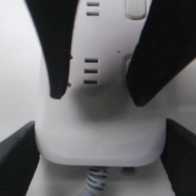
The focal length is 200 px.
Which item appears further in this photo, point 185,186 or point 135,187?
point 135,187

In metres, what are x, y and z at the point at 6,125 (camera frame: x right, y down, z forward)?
(-0.061, 0.018, 0.137)

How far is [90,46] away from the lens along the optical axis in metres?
0.11

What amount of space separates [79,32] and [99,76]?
29 mm

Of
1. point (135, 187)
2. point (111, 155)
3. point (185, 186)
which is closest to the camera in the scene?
point (185, 186)

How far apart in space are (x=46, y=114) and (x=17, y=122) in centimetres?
4.2

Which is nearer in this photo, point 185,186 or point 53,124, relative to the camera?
point 185,186

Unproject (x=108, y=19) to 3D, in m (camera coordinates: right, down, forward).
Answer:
(0.006, -0.046, 0.116)

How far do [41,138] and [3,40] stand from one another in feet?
0.30

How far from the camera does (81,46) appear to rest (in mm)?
113

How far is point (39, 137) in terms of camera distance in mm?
95

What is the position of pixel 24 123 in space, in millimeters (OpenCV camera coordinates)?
(-50, 17, 137)

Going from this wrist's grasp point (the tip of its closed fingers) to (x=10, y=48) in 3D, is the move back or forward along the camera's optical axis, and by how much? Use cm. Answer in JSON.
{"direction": "forward", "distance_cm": 2.5}

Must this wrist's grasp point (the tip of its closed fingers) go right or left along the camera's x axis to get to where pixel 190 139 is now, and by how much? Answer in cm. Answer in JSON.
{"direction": "right", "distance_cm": 3.9}

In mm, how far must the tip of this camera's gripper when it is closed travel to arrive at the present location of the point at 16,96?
68

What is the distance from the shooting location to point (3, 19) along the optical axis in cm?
14.9

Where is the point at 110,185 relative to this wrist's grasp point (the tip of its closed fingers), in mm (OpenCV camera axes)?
(6, 28, 10)

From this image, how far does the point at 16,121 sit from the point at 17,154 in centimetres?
6.2

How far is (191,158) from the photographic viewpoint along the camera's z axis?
0.07m

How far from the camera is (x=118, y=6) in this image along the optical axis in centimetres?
11.7

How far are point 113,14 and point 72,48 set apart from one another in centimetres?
3.1

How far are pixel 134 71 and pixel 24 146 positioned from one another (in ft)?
0.20

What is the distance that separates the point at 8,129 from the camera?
5.39 inches

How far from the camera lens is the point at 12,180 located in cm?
6.1

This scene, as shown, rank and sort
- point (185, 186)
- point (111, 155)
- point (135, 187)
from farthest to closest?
point (135, 187), point (111, 155), point (185, 186)

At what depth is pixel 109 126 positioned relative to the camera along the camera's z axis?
10.5 centimetres

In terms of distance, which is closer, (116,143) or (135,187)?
(116,143)
